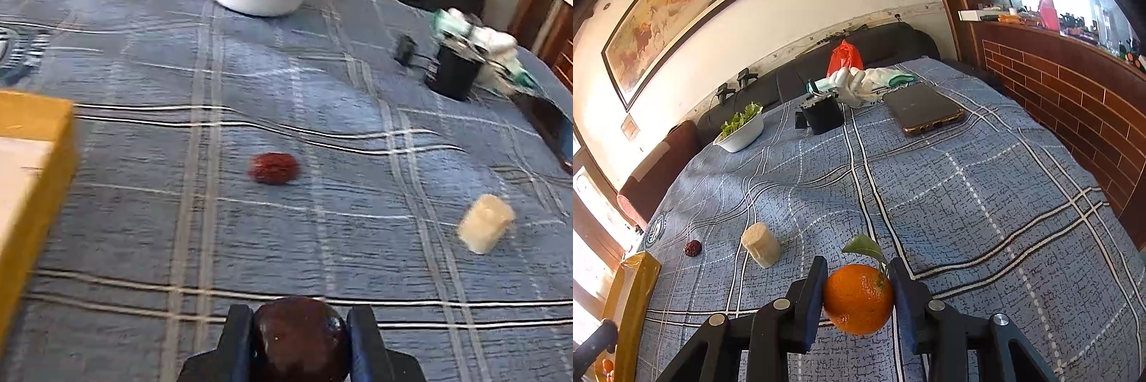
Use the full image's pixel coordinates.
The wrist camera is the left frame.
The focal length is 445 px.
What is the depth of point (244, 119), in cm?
32.8
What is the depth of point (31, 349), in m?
0.170
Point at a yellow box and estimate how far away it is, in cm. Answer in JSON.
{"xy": [16, 236], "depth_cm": 17.3}
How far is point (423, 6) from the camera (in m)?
1.416
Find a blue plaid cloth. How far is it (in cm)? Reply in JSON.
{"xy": [174, 221], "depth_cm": 24.9}
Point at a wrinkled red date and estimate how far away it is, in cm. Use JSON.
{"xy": [273, 170], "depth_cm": 28.3}
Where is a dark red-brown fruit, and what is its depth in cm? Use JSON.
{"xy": [300, 355], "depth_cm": 10.7}
